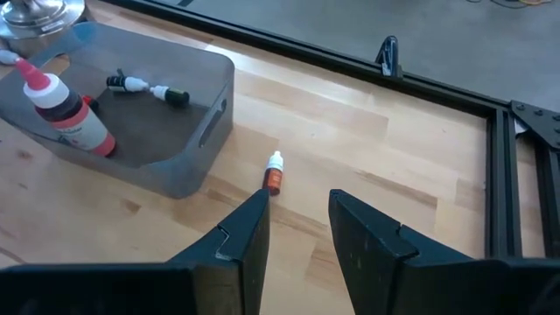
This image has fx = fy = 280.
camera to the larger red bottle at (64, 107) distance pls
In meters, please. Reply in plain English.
Somewhere near 0.246 m.
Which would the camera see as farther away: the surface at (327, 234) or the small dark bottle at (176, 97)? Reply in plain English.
The small dark bottle at (176, 97) is the farther one.
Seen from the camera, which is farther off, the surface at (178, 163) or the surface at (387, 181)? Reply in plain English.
Probably the surface at (387, 181).
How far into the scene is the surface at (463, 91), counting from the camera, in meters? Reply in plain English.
The camera is 0.365 m from the surface at (463, 91).
